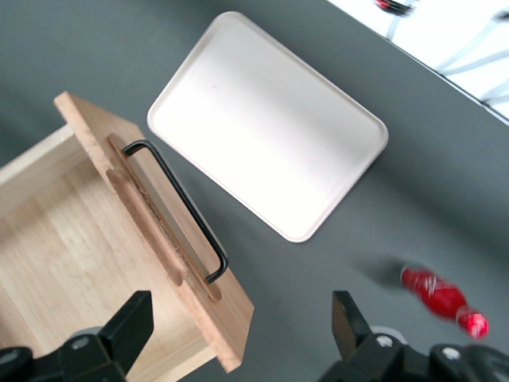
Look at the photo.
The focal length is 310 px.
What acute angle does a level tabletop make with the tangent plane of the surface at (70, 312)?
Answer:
roughly 2 degrees
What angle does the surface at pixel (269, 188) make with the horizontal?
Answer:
roughly 0 degrees
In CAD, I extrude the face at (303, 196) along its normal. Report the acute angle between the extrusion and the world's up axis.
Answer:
roughly 0 degrees
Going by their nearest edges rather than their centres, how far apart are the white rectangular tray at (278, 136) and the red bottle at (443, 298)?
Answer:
roughly 16.3 centimetres
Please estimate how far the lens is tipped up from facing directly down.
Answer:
roughly 5 degrees
